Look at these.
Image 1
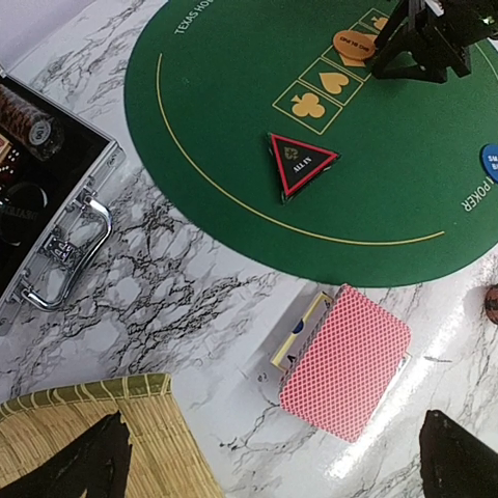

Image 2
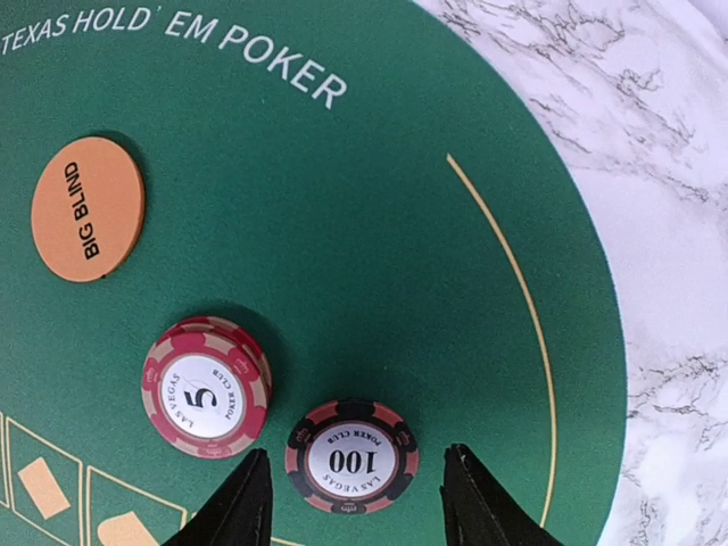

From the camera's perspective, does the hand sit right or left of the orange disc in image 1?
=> left
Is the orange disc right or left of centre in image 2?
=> left
